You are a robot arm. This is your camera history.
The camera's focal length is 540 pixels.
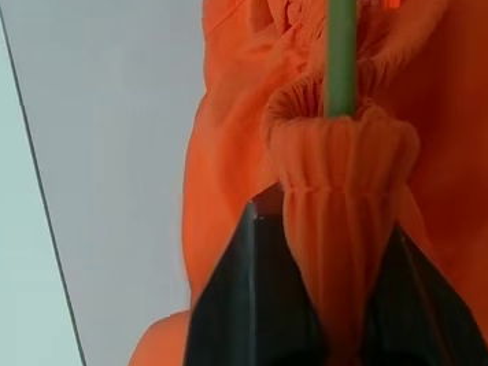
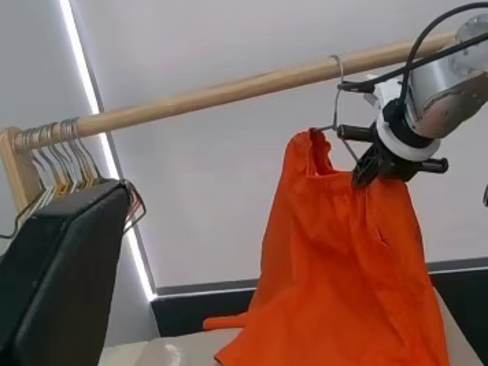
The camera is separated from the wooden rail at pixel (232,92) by 29.2 inches.
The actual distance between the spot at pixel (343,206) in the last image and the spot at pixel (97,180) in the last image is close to 14.2 inches.
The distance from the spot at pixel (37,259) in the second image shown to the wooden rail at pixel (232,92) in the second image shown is 26.9 inches.
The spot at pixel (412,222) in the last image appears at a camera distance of 22.2 inches.
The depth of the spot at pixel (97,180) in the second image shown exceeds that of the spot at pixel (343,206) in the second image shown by 6.0 inches.
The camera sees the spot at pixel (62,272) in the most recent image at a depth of 2.9 inches.
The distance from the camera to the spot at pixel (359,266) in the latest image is 24.5 inches.
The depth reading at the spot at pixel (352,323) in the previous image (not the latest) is 2.6 inches.
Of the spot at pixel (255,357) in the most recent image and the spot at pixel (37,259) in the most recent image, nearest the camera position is the spot at pixel (37,259) in the most recent image.
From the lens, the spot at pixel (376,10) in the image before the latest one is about 3.8 inches away.
